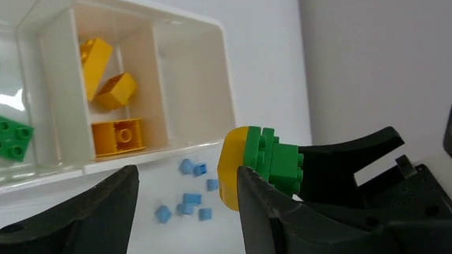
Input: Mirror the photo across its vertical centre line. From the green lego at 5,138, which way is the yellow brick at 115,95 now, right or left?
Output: Left
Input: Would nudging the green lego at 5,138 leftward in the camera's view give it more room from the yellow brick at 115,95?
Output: Yes
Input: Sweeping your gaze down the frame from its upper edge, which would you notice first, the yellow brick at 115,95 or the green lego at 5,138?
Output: The yellow brick
